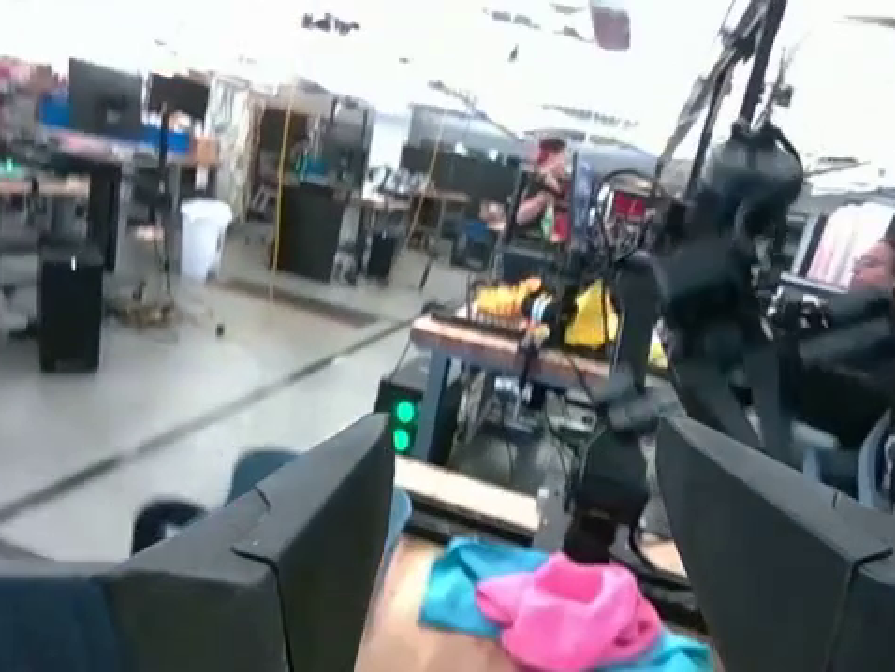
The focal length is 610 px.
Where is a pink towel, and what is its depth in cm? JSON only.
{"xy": [575, 616], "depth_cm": 56.0}
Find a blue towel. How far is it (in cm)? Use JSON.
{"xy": [476, 560], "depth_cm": 67.6}
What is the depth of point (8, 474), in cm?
221.5
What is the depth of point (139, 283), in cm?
482.6
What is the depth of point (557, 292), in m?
1.944
